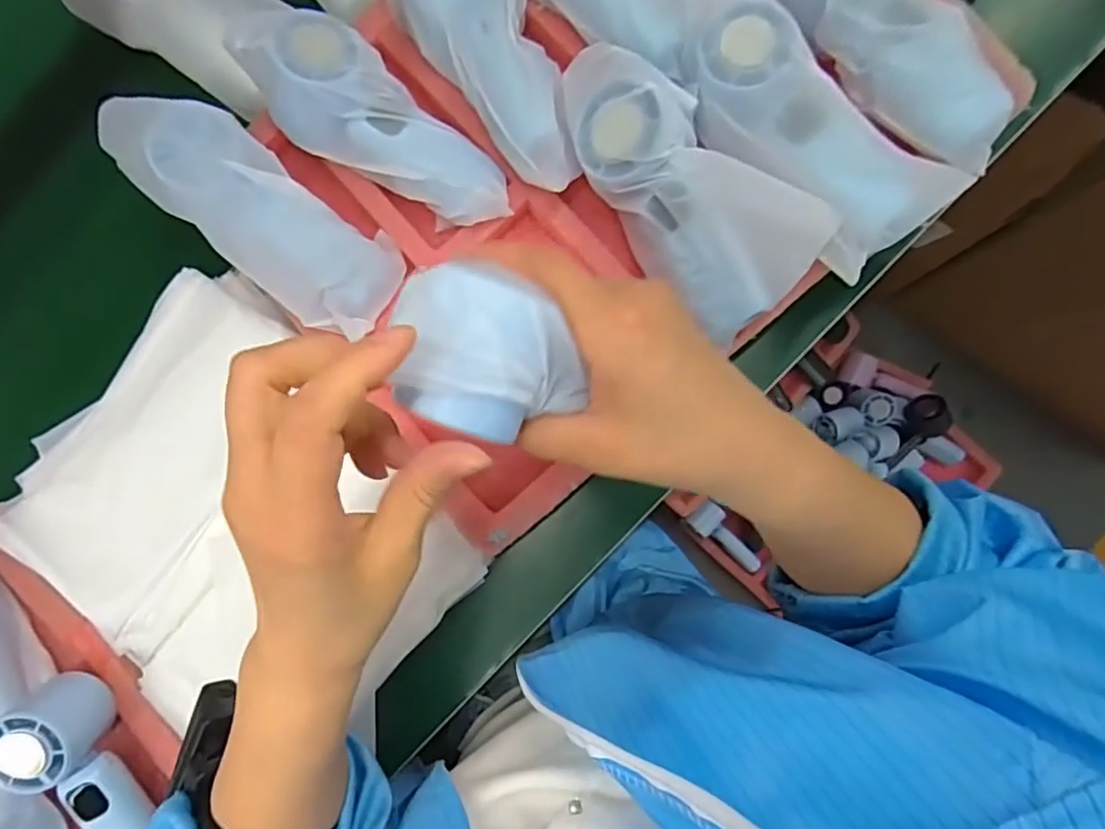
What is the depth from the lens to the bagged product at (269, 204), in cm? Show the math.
Edge pixels: (105, 100), (378, 319)
True size across the view ≈ 22.2 cm
Size in the image = √((378 − 105)² + (319 − 100)²) = 350 px
Focal length ≈ 610 px
Distance from the camera = focal length × true size ÷ size in the image = 610 × 22.2 ÷ 350 = 38.7 cm
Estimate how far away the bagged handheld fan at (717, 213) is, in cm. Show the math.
Edge pixels: (562, 76), (806, 271)
True size across the view ≈ 17.7 cm
Size in the image = √((806 − 562)² + (271 − 76)²) = 312 px
Distance from the camera = focal length × true size ÷ size in the image = 610 × 17.7 ÷ 312 = 34.6 cm
